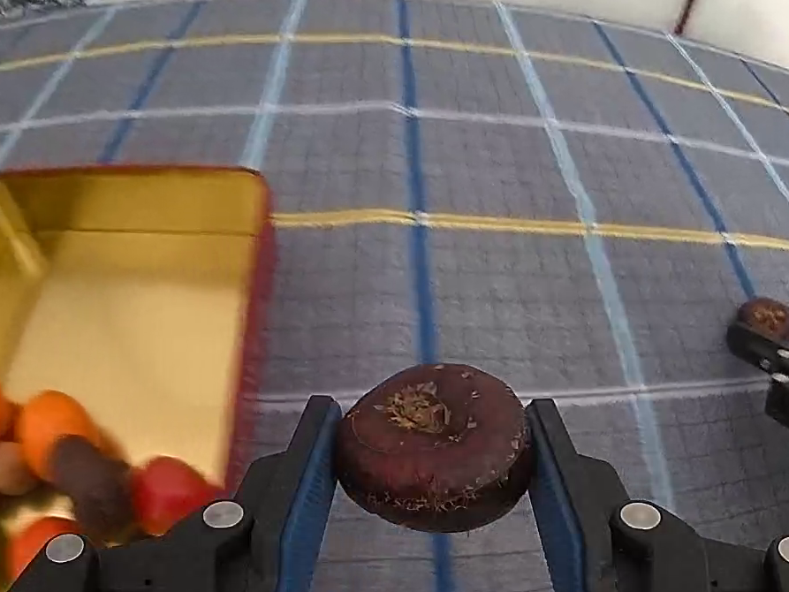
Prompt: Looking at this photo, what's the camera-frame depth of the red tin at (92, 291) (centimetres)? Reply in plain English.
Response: Along the camera's viewing axis, the red tin at (92, 291) is 24.3 cm out.

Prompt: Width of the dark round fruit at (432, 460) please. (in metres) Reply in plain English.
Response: The physical width of the dark round fruit at (432, 460) comes out to 0.038 m.

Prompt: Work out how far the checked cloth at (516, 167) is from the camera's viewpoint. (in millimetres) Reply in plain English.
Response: Relative to the camera, the checked cloth at (516, 167) sits at a depth of 344 mm.

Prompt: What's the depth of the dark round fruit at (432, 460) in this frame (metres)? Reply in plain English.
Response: Looking through the camera, the dark round fruit at (432, 460) is about 0.096 m away.

